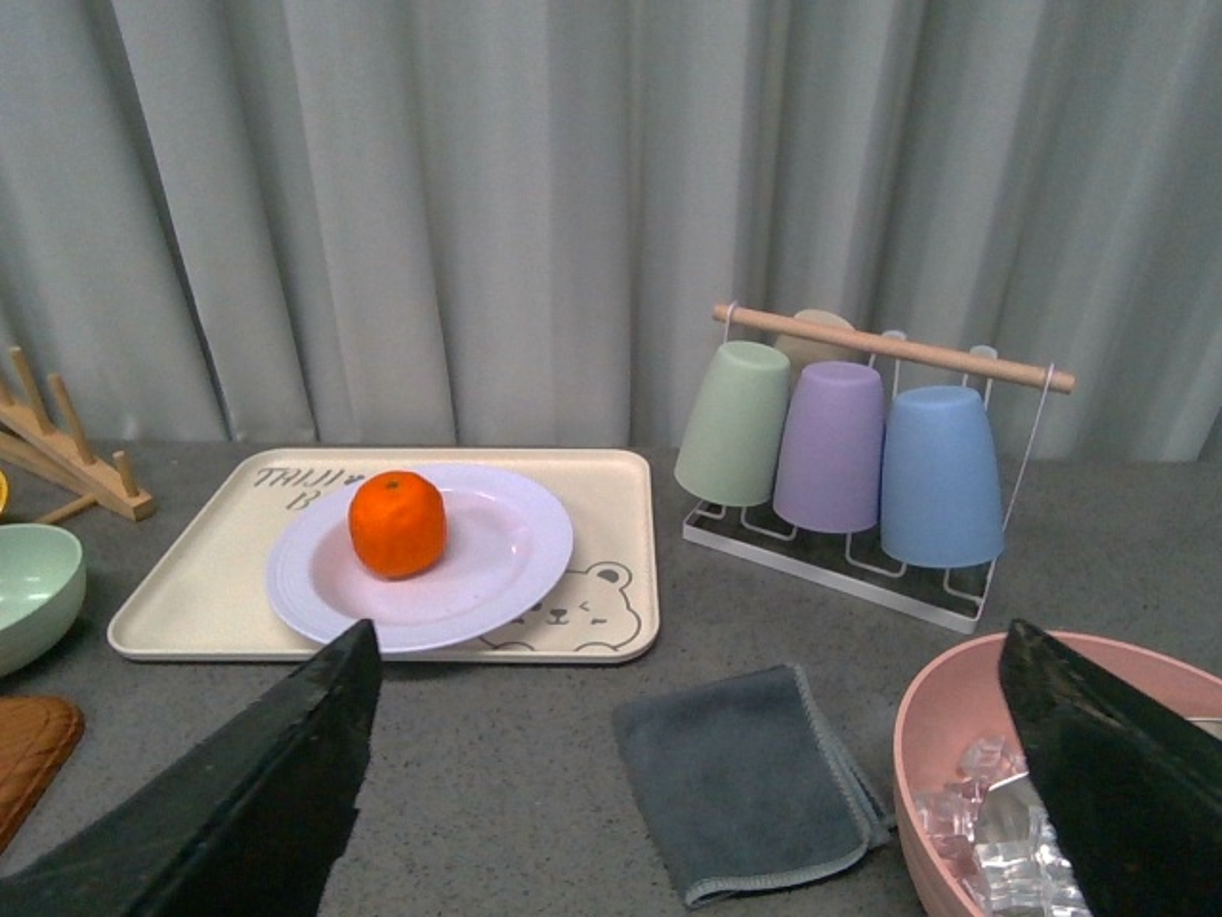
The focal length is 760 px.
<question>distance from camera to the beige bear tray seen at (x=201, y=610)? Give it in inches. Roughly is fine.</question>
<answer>22 inches</answer>
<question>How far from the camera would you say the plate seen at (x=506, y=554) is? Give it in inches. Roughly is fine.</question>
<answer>24 inches</answer>
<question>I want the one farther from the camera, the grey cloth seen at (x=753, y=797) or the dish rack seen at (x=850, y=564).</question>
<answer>the dish rack</answer>
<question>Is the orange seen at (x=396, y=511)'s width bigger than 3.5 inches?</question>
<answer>no</answer>
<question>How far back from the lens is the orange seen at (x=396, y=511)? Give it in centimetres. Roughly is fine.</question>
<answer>55 centimetres</answer>
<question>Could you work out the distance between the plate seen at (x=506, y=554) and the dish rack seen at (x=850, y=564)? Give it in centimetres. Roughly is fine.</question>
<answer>27 centimetres</answer>
